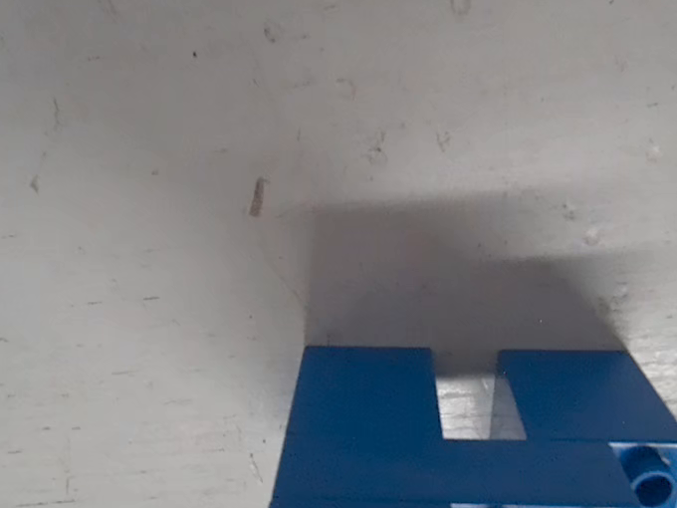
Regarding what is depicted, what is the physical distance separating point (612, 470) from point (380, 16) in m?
0.094

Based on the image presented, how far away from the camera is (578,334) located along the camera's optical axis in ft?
0.525

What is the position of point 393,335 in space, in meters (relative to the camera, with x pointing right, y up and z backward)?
(0.013, -0.019, -0.163)

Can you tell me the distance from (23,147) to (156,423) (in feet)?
0.230

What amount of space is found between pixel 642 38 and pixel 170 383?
0.423ft

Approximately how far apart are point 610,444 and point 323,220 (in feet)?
0.248

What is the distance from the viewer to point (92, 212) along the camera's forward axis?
159mm

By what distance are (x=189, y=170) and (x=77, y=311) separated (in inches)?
1.78

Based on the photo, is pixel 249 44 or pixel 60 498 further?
pixel 60 498

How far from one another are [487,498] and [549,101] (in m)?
0.079

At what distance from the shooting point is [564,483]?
114 millimetres

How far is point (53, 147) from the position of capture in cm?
15.5

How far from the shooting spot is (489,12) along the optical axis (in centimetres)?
14.2

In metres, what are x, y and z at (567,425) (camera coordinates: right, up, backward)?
(0.046, -0.033, -0.132)

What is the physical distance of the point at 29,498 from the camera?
18.4 cm

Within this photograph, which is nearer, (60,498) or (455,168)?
(455,168)

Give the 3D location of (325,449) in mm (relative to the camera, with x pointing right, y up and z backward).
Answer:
(-3, -35, -122)

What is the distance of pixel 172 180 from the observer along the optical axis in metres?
0.155

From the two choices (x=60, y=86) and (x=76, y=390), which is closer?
(x=60, y=86)

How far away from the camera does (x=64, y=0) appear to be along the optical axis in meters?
0.146

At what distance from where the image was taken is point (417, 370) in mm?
152
